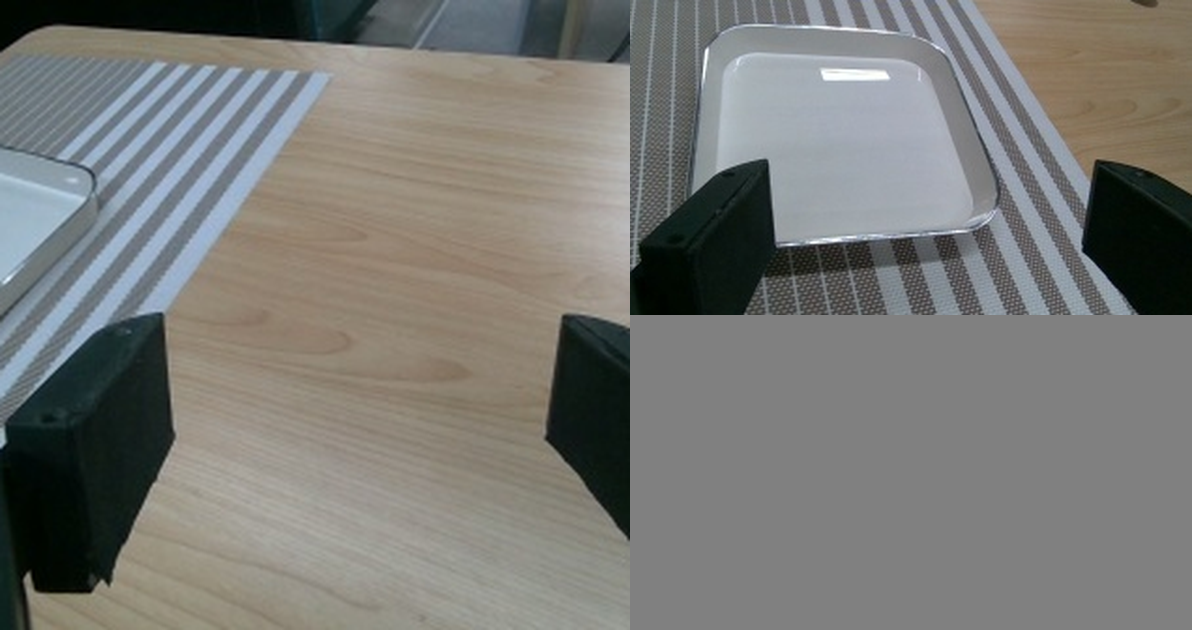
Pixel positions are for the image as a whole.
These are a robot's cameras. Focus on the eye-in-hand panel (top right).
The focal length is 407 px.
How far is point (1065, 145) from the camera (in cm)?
27.2
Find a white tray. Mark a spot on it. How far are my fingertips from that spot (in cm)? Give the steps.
Where the fingertips would meet: pixel (931, 182), depth ≈ 11.2 cm
White tray: pixel (839, 154), depth ≈ 22.7 cm
Ahead = object depth − fingertip depth = 22.7 − 11.2 = 11.5 cm
Right of the fingertips ≈ -4.0 cm
Down from the fingertips ≈ -0.9 cm
Straight-line distance = √(ahead² + right² + down²) = √(11.5² + (-4.0)² + (-0.9)²) = 12.2 cm
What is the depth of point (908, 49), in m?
0.284
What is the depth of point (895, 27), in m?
0.310
